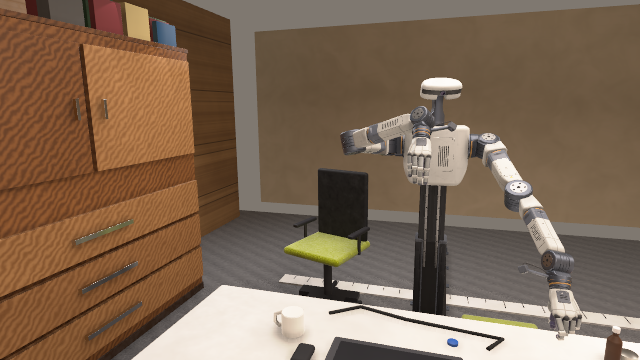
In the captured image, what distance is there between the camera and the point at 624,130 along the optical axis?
496.3 centimetres

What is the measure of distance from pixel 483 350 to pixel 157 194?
2359 millimetres

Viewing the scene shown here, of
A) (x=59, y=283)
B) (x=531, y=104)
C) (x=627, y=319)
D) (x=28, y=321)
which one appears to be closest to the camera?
(x=28, y=321)

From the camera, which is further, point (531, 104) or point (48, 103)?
point (531, 104)

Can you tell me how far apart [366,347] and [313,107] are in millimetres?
5046

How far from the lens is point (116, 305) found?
252.3 centimetres

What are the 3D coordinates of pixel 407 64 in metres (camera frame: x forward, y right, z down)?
(5.587, 1.267, -1.672)

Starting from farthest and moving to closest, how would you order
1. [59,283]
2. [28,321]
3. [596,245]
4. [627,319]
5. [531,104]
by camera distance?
[531,104] → [596,245] → [627,319] → [59,283] → [28,321]

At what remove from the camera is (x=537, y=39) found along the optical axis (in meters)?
5.06

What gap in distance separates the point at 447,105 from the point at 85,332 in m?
4.97

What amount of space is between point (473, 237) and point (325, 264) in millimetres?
2705

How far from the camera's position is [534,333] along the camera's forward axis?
4.923 ft

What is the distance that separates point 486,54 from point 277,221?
370.3cm

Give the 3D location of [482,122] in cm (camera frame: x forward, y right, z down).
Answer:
(543.6, 228.9, -81.0)

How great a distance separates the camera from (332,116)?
6050 mm

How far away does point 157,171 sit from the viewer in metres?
2.88

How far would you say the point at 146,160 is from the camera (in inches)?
107.36

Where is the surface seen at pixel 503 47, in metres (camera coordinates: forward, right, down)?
(5.192, 2.469, -1.783)

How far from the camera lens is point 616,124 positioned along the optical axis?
4977 millimetres

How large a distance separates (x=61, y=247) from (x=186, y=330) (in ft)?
3.59

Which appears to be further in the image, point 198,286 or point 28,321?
point 198,286

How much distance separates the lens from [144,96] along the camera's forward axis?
8.793 feet

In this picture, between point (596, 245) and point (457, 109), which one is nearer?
point (596, 245)
